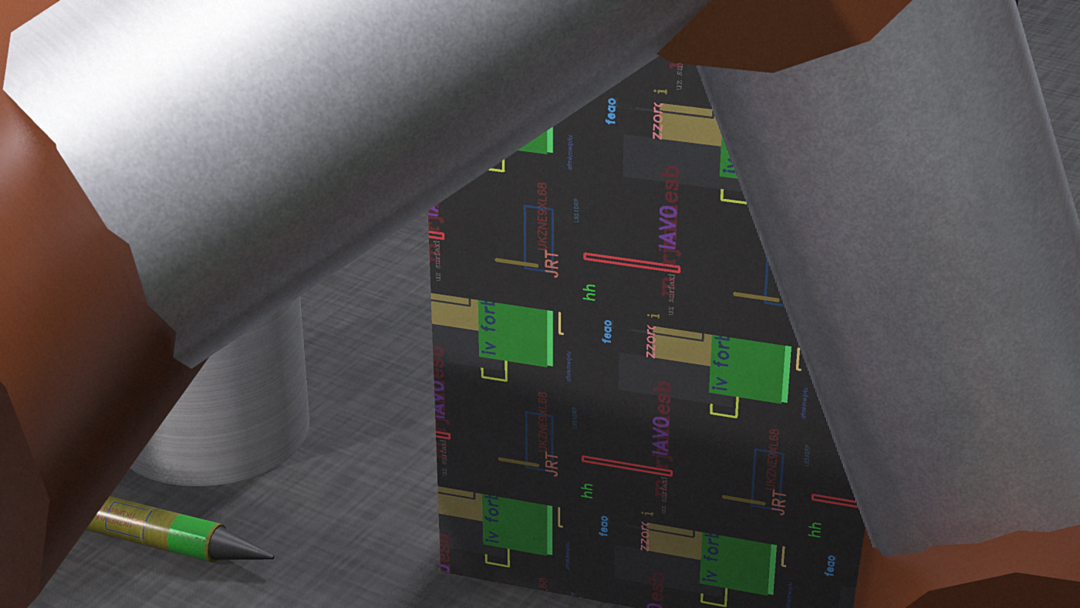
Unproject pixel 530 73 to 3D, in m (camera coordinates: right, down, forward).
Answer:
(-0.002, -0.051, 0.436)

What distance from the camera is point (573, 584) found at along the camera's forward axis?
0.753 metres

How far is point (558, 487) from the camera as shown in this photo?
732mm

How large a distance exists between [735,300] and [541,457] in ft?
0.343

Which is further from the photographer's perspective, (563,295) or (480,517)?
(480,517)

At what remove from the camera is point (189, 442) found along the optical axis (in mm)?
809

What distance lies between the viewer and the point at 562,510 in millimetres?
737

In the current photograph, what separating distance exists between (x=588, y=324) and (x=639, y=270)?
31 mm

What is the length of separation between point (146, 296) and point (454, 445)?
13.47 inches

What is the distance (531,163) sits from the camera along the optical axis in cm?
66.7

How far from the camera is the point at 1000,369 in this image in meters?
0.517

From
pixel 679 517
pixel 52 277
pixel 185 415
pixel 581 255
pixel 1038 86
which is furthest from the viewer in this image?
pixel 185 415

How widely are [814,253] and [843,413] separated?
5.6 centimetres

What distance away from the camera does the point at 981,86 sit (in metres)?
0.491

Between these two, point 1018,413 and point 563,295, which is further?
point 563,295

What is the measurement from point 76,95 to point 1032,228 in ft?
0.816

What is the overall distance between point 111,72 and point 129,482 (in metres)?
0.446

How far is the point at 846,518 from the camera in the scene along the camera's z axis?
702 mm

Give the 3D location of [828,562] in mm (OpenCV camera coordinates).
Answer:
(105, 93, 714)

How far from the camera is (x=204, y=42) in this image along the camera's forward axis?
1.329ft

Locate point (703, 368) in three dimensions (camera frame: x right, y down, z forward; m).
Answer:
(0.057, 0.022, 0.688)

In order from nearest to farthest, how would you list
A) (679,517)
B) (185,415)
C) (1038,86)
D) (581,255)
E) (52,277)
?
(52,277), (1038,86), (581,255), (679,517), (185,415)
